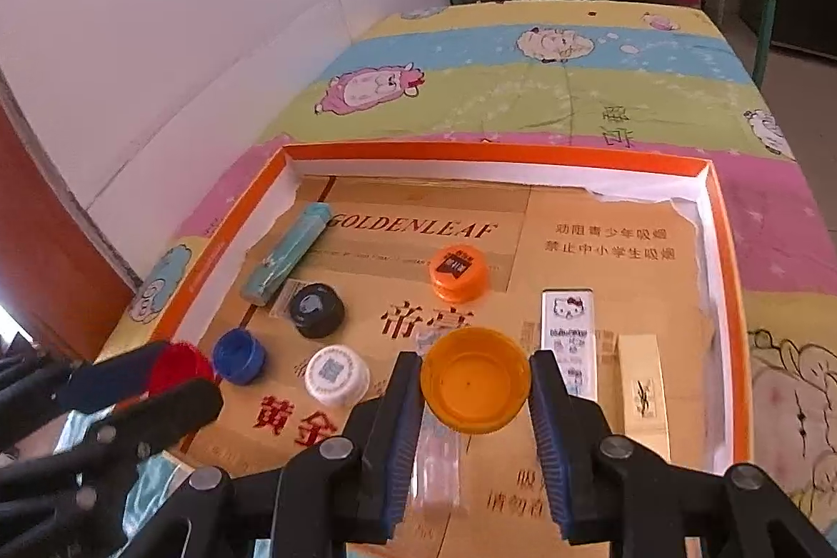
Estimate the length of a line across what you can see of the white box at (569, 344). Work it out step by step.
Real size ≈ 2.5 cm
Edges: (540, 345), (595, 344)
Apparent size = √((595 - 540)² + (345 - 344)²) = 55 px
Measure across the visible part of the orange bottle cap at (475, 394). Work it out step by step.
Real size ≈ 3.0 cm
Edges: (475, 326), (475, 434)
Apparent size = 434 - 326 = 108 px
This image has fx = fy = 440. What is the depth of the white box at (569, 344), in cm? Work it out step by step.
Depth = focal length × real size / apparent size = 440 × 2.5 / 55 = 20.0 cm
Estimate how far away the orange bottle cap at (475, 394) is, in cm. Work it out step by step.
Depth = focal length × real size / apparent size = 440 × 3.0 / 108 = 12.2 cm
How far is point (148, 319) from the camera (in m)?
0.250
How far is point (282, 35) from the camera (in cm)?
42.8
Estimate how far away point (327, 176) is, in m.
0.318
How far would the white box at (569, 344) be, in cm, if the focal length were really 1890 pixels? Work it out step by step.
Depth = focal length × real size / apparent size = 1890 × 2.5 / 55 = 85.9 cm
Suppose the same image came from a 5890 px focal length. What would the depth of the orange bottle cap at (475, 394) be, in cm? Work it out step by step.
Depth = focal length × real size / apparent size = 5890 × 3.0 / 108 = 163.6 cm
